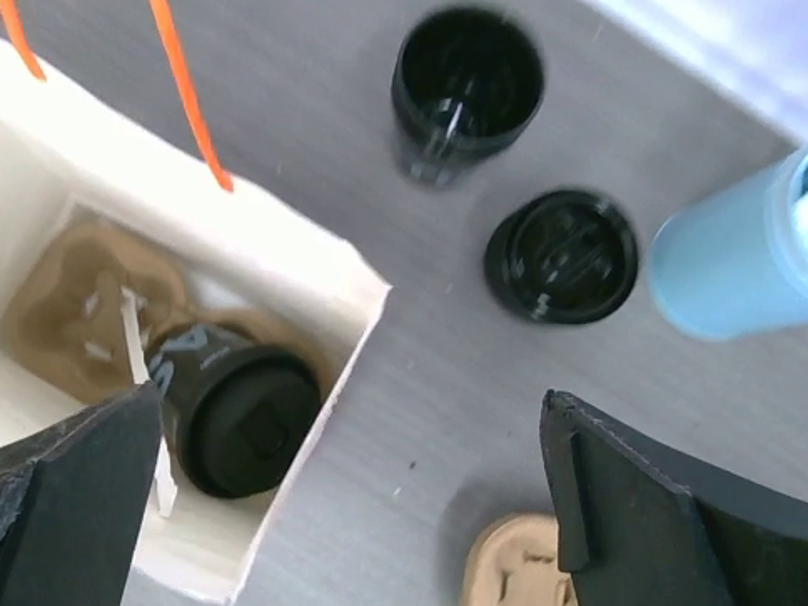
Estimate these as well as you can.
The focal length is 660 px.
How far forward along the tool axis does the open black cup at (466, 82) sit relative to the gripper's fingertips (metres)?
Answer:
Estimated 0.328 m.
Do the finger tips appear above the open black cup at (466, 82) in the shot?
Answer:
No.
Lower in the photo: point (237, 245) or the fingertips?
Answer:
In the photo, the fingertips appear lower than point (237, 245).
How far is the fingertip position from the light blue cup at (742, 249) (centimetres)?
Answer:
Close to 34.6 cm.
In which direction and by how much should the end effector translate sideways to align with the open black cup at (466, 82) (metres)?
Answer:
Probably 0.074 m to the right.
